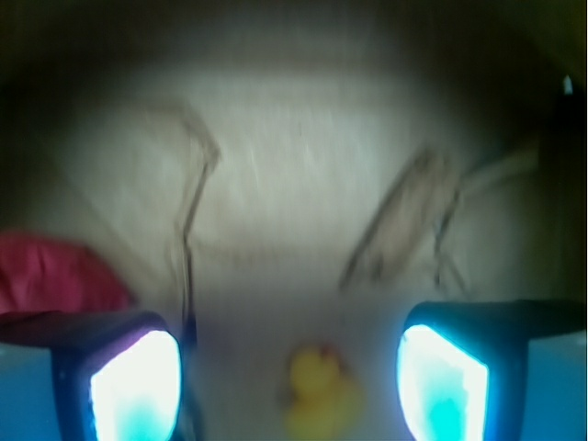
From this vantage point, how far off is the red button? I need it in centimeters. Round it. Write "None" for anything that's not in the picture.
None
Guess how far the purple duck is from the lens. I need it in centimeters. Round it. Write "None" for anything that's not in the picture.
None
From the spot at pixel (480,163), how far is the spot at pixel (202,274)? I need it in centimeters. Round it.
12
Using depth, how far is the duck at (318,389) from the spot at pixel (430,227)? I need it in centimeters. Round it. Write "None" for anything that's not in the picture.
8
